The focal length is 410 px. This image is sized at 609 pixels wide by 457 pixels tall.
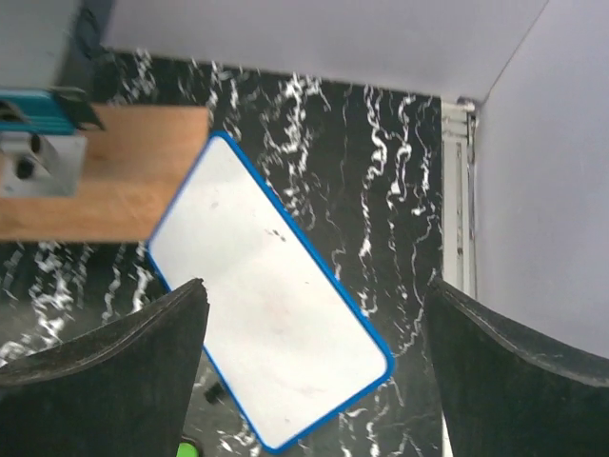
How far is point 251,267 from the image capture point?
16.80 inches

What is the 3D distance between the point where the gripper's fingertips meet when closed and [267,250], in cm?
26.4

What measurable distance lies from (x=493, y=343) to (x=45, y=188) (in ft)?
2.088

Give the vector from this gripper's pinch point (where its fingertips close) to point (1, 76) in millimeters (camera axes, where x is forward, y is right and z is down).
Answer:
(129, -198, -119)

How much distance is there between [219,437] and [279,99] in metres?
0.498

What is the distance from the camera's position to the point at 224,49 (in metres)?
0.681

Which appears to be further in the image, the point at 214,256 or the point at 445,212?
the point at 445,212

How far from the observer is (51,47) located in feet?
0.949

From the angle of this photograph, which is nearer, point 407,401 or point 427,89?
point 407,401

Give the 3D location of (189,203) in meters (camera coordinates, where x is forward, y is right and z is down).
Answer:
(0.476, -0.130, -0.029)

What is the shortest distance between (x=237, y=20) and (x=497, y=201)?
468 mm

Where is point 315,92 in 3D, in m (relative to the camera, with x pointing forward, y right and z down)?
(0.688, 0.019, -0.226)

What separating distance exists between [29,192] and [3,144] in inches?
3.00

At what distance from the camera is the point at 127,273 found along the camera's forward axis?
21.57 inches

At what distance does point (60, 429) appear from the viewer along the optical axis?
0.211 feet

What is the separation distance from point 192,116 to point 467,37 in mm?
427

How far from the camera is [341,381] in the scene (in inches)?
14.95

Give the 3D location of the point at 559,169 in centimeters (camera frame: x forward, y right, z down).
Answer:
(43.0, 27.5, -6.3)

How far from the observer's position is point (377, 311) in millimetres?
541

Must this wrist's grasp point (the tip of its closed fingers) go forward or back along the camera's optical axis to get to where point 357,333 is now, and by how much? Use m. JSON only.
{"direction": "forward", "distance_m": 0.213}

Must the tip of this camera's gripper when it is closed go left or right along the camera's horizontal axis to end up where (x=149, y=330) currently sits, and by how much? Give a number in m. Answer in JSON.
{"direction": "left", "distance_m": 0.034}

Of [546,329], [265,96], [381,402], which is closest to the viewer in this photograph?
[546,329]

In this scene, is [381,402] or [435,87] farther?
[435,87]

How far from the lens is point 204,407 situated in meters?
0.486

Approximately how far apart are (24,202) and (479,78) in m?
0.700

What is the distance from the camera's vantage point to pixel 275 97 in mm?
679

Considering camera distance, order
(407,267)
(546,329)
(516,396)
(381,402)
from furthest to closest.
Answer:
1. (407,267)
2. (381,402)
3. (546,329)
4. (516,396)
